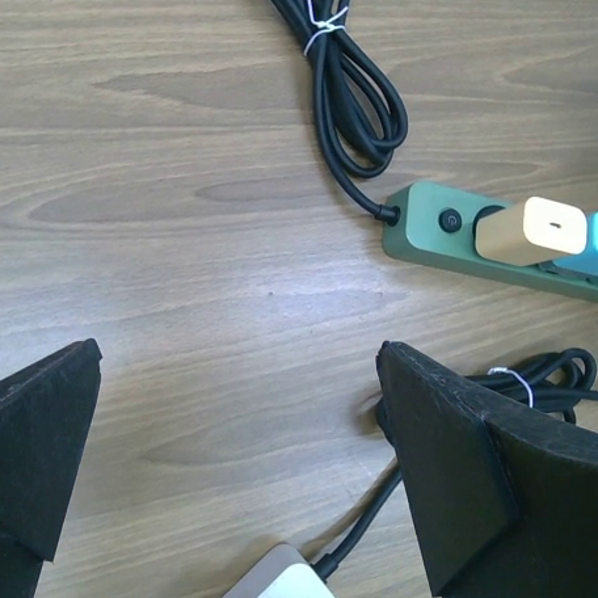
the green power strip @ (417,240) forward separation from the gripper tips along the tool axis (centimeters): 14.2
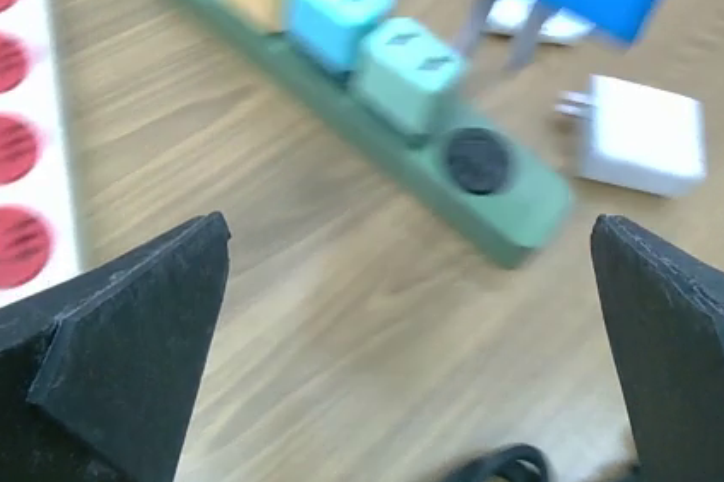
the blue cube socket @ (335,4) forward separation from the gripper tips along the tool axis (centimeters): 14.8
